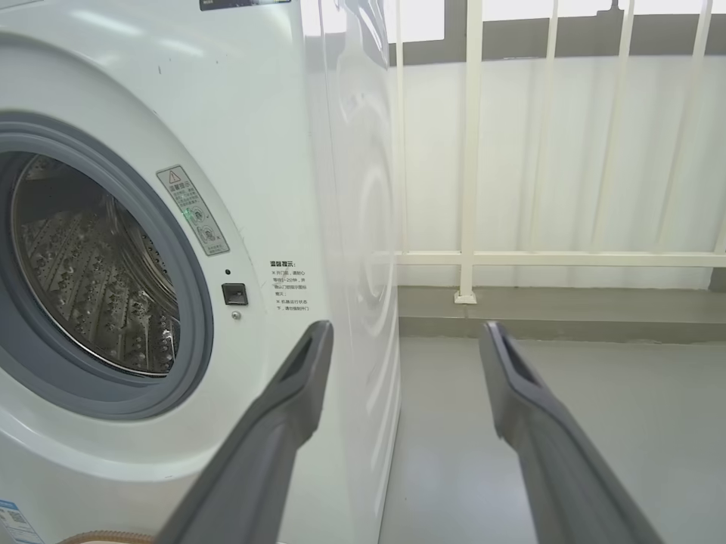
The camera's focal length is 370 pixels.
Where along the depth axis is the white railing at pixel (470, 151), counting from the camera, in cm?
Maybe 99.8 cm.

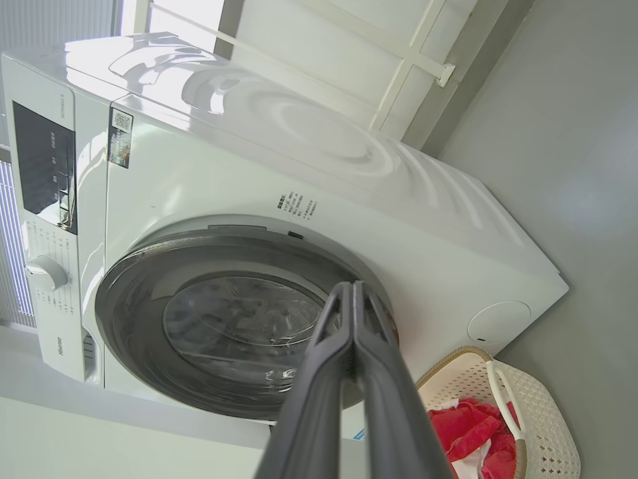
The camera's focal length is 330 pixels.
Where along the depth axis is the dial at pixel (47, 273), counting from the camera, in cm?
Maybe 50.0 cm.

